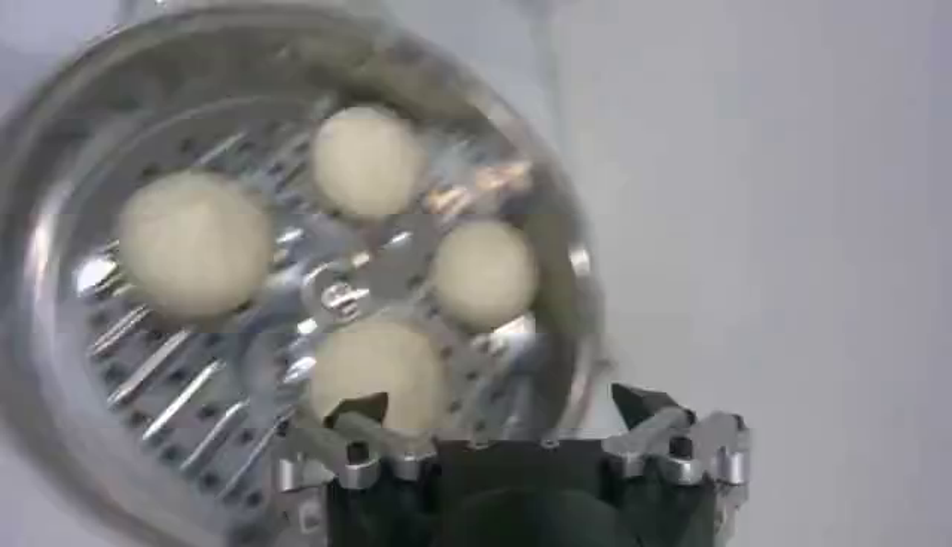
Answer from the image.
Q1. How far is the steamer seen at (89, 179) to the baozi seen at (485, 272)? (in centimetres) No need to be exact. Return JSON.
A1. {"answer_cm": 22}

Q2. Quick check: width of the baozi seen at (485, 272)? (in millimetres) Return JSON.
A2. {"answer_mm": 72}

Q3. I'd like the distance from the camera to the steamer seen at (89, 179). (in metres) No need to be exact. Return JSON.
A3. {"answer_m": 0.25}

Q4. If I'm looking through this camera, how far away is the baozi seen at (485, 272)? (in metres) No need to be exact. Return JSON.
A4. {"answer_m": 0.33}

